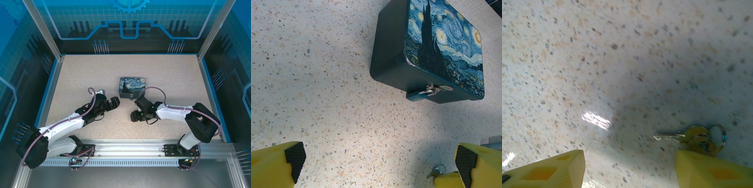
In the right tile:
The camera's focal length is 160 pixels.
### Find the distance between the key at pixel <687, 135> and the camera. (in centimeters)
About 9.0 centimeters from the camera.

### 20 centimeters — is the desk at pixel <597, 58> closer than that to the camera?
yes

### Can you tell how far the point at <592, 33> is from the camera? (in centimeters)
Around 10.0 centimeters.

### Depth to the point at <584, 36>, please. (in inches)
4.0 inches.

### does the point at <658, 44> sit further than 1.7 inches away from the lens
yes

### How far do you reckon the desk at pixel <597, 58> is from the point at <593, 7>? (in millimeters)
About 30 millimeters.

